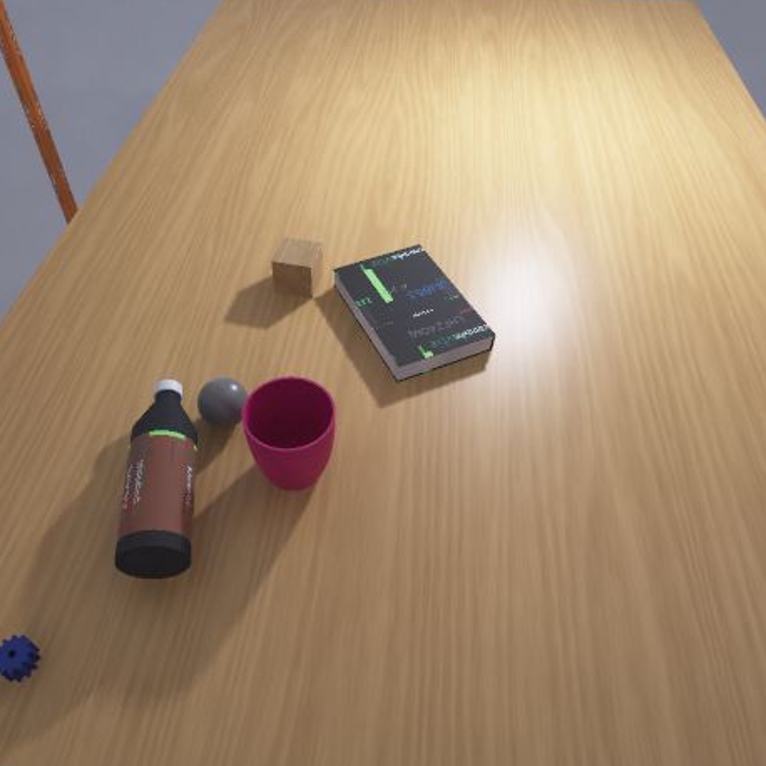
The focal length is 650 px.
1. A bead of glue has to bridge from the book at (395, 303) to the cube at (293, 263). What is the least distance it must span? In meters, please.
0.020
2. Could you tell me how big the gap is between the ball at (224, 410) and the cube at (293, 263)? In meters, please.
0.187
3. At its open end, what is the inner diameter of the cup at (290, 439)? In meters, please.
0.084
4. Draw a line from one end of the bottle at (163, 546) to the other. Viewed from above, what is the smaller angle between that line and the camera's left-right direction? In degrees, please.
81
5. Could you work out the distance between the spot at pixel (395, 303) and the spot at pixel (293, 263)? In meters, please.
0.140
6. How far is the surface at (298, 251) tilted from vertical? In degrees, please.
90
